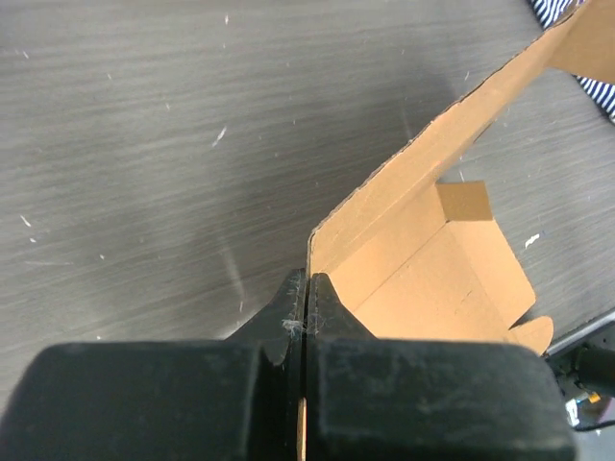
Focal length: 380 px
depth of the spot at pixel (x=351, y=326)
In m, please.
~0.090 metres
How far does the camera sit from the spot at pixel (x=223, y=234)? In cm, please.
~38.1 centimetres
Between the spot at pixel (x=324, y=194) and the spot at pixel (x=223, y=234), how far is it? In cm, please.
~12.0 centimetres
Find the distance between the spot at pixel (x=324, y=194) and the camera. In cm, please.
~42.1 centimetres
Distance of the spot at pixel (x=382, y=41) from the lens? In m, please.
~0.453 metres
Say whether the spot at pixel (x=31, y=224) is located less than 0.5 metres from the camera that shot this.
yes
